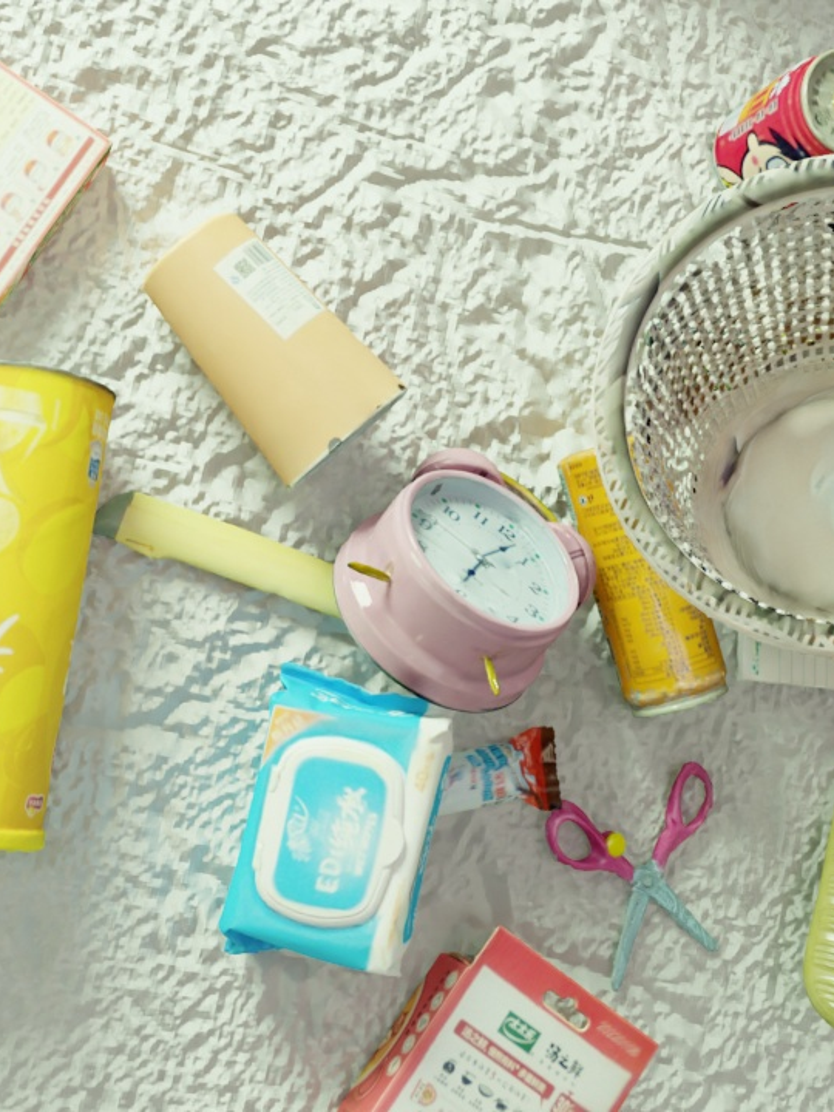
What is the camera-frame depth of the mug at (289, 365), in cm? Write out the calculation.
Edges: (182, 239), (347, 439)
Physical size across the view ≈ 12.7 cm
Apparent size = √((347 - 182)² + (439 - 239)²) = 259 px
Focal length ≈ 1420 px
Distance = focal length · physical size / apparent size = 1420 · 12.7 / 259 = 69.6 cm
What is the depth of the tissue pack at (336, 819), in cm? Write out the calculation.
Edges: (370, 692), (308, 958)
Physical size across the view ≈ 13.1 cm
Apparent size = √((370 - 308)² + (958 - 692)²) = 273 px
Distance = focal length · physical size / apparent size = 1420 · 13.1 / 273 = 68.1 cm
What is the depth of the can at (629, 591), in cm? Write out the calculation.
Edges: (591, 449), (675, 710)
Physical size across the view ≈ 14.8 cm
Apparent size = √((675 - 591)² + (710 - 449)²) = 274 px
Distance = focal length · physical size / apparent size = 1420 · 14.8 / 274 = 76.7 cm
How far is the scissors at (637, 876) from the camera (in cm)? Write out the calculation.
Edges: (552, 810), (620, 986)
Physical size across the view ≈ 10.4 cm
Apparent size = √((620 - 552)² + (986 - 810)²) = 189 px
Distance = focal length · physical size / apparent size = 1420 · 10.4 / 189 = 78.1 cm
